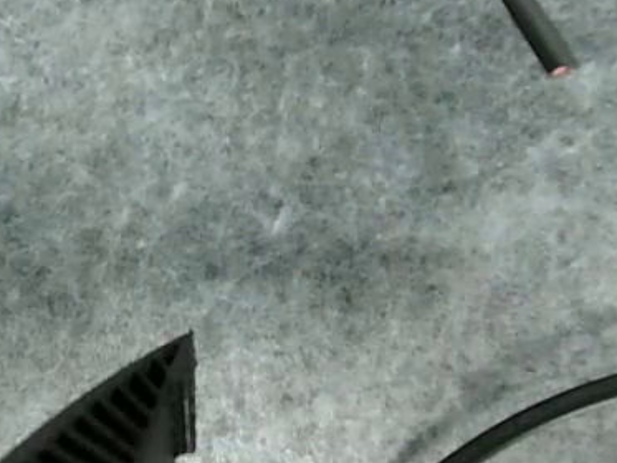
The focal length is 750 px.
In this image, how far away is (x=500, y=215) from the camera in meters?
0.153

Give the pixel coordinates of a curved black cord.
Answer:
[488,443]

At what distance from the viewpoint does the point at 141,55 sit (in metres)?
0.149

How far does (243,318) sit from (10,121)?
0.063m

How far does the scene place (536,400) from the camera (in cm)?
15.8

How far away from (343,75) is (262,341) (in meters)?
0.056

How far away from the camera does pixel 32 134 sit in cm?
15.0

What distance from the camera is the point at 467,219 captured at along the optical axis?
6.00 inches

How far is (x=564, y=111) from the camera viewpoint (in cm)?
15.1

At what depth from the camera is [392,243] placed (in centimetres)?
15.3

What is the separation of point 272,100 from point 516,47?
0.157 feet

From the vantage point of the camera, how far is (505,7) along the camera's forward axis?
149mm

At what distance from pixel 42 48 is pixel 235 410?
85 millimetres

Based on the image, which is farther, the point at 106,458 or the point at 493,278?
the point at 493,278

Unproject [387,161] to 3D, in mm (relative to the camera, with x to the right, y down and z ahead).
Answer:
(16, -14, 151)

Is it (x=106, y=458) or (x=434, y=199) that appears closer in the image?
(x=106, y=458)

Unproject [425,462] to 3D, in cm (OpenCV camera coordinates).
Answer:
(2.5, 4.9, 16.0)
